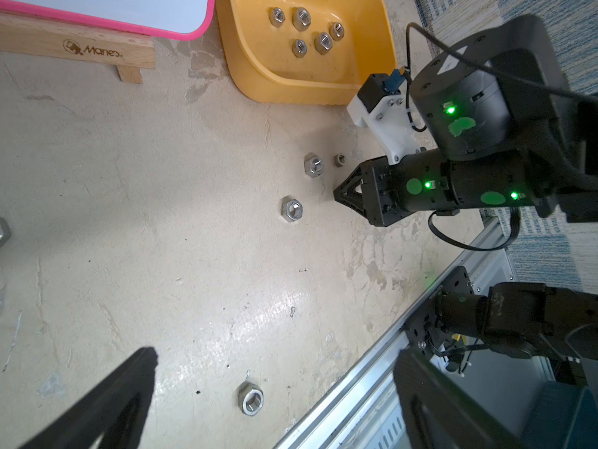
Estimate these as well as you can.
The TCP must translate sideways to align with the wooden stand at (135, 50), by 11.3 cm to the left.
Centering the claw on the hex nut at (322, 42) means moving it 6.1 cm to the right and 13.5 cm up.
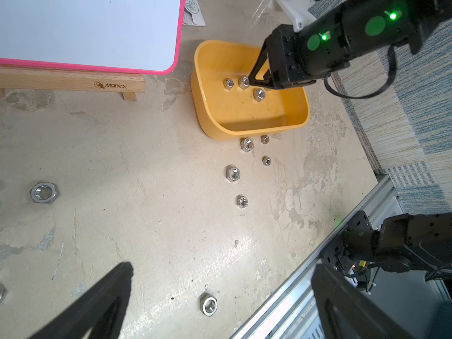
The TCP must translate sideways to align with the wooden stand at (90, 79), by 16.5 cm to the left.
